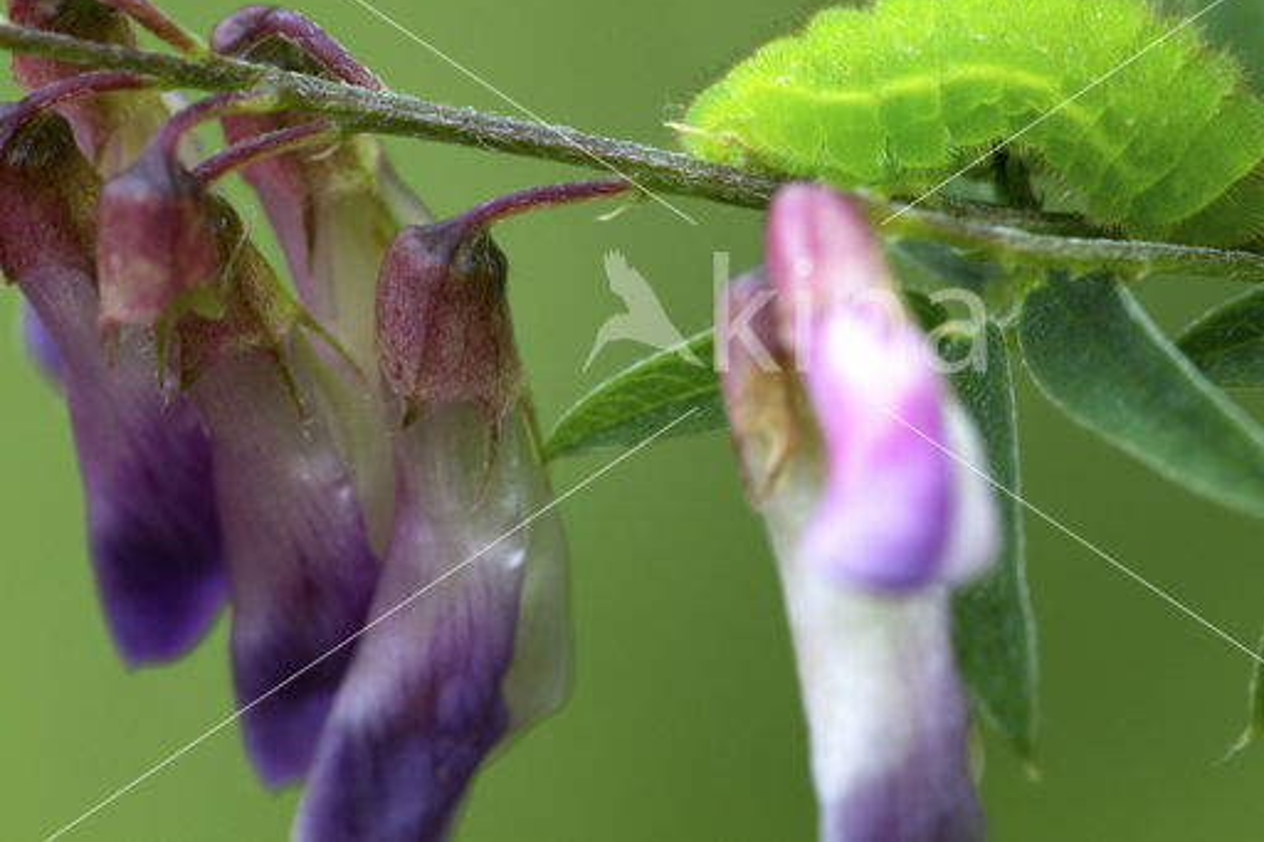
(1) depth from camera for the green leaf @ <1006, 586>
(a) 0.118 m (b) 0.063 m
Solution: (b) 0.063 m
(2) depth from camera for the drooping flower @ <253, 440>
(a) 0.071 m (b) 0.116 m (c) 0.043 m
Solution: (a) 0.071 m
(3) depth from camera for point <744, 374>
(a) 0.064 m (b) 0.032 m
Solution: (a) 0.064 m
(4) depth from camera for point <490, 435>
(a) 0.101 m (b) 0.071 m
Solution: (b) 0.071 m
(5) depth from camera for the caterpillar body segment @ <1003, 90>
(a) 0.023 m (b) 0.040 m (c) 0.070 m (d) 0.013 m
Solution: (c) 0.070 m
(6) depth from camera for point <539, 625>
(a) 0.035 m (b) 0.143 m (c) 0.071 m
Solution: (c) 0.071 m
